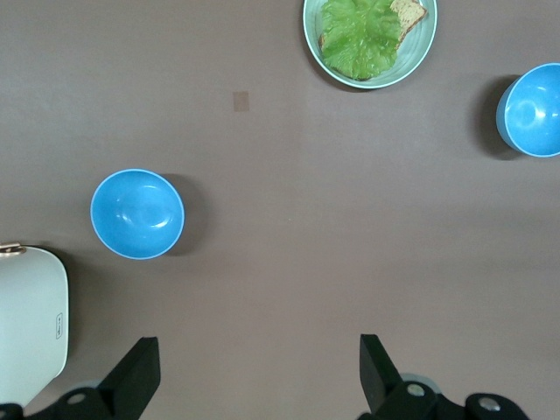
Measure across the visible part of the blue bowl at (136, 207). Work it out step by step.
Real size ≈ 13.4 cm
Opposite edges: (103, 180), (170, 247)
Size in the image = √((170 − 103)² + (247 − 180)²) = 95 px
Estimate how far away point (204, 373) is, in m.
0.597
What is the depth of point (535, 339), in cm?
61.4
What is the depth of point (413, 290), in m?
0.587
